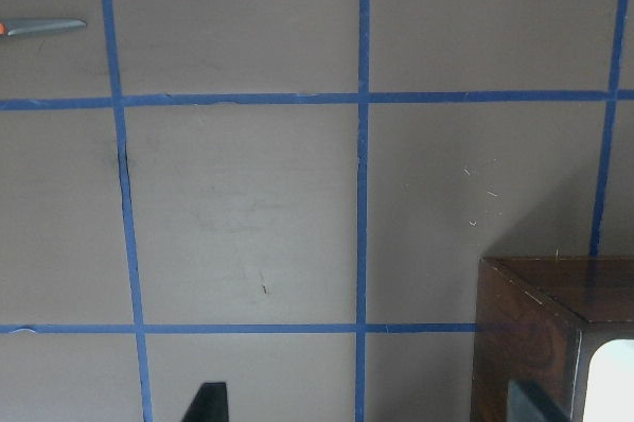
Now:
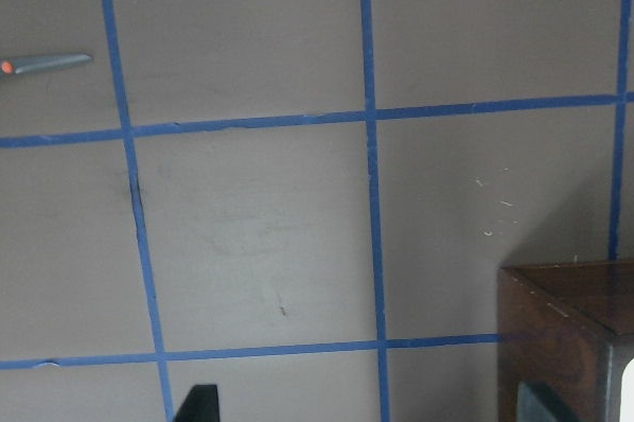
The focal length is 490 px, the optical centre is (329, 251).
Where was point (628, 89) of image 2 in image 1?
[619, 87]
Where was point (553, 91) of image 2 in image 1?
[545, 85]
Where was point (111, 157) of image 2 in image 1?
[101, 125]
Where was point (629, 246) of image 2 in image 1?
[610, 244]
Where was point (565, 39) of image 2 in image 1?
[559, 34]
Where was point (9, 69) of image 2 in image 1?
[1, 30]
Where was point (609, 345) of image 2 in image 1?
[579, 331]
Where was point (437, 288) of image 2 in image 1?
[419, 275]
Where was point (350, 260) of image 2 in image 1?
[334, 242]
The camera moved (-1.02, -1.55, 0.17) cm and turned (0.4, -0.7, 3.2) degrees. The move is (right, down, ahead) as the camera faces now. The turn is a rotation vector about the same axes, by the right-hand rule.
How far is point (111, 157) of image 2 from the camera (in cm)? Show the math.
Same point in image 1: (101, 125)
Lens distortion: small
With the camera's turn undone = (101, 125) rotated by (-0.4, 0.7, -3.2) degrees = (102, 142)
Shift in y = 142 - 157 = -15 px
Pixels from centre = 142 - 251 = -109 px
Depth = (focal length * move down - pixels from centre * move ahead) / shift = (490 * (-1.55) - (-109) * 0.17) / (-15) = (-759.5 - (-18.53)) / (-15) = -740.97 / (-15) = 49.4 cm
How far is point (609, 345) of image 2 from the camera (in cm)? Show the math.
Same point in image 1: (579, 331)
Lens distortion: small
With the camera's turn undone = (579, 331) rotated by (-0.4, 0.7, -3.2) degrees = (591, 321)
Shift in y = 321 - 345 = -24 px
Pixels from centre = 321 - 251 = 70 px
Depth = (focal length * move down - pixels from centre * move ahead) / shift = (490 * (-1.55) - 70 * 0.17) / (-24) = (-759.5 - 11.9) / (-24) = -771.4 / (-24) = 32.1 cm
